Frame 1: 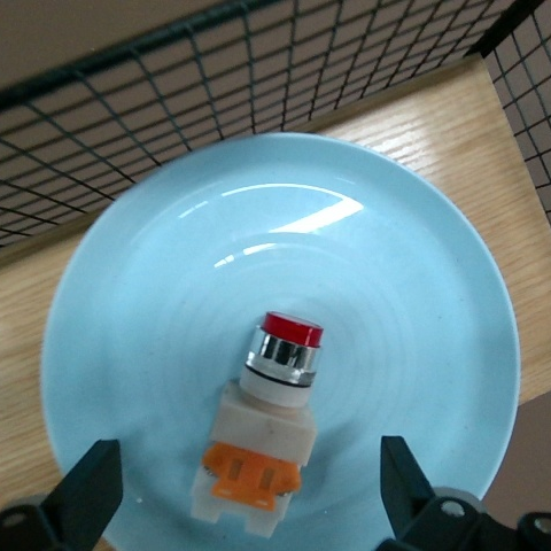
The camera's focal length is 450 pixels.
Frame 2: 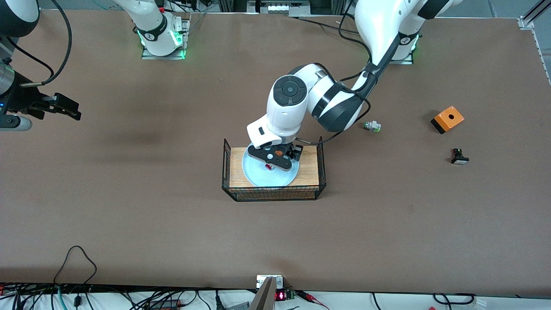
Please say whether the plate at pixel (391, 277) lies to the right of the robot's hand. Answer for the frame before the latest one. yes
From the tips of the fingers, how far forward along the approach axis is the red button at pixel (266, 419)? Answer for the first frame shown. About 0.7 centimeters.
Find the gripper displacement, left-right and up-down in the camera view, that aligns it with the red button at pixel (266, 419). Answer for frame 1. 0.5 centimeters right and 0.8 centimeters up should do it.
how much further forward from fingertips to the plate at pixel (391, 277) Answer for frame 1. Roughly 4.1 centimeters.
